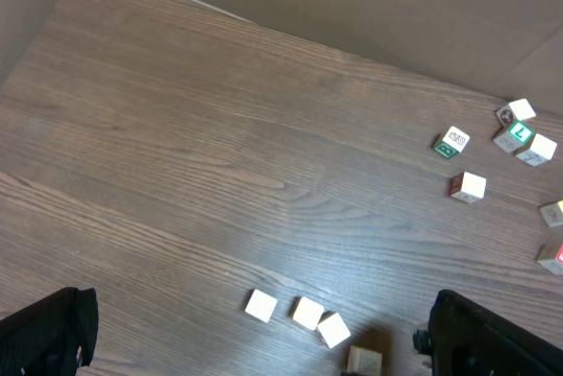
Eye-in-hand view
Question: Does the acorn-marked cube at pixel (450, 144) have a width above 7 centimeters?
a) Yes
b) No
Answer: b) No

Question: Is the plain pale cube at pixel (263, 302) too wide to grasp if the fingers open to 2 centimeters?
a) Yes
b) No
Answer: a) Yes

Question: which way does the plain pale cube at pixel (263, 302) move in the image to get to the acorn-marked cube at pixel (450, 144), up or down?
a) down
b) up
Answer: b) up

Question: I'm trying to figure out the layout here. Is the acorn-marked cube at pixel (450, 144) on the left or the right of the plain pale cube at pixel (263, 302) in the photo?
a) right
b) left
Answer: a) right

